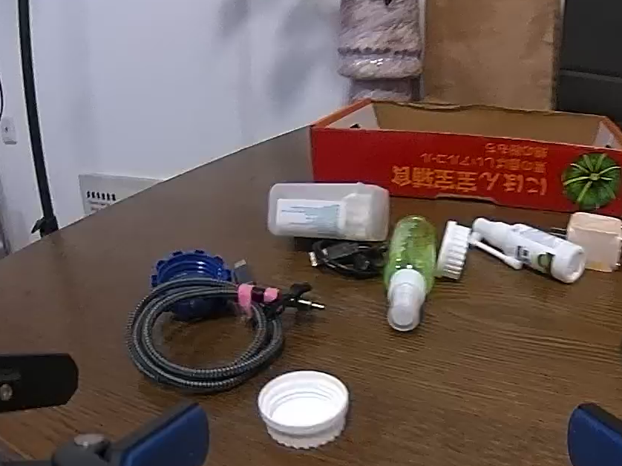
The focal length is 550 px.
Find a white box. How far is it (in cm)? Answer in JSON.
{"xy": [328, 211], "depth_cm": 40.7}
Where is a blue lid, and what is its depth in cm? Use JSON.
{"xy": [191, 266], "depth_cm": 35.9}
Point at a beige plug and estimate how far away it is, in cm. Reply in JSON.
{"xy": [595, 243], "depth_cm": 40.2}
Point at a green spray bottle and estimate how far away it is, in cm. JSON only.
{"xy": [410, 270], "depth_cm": 34.7}
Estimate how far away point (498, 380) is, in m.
0.288
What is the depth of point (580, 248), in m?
0.380
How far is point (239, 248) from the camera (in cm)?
44.7
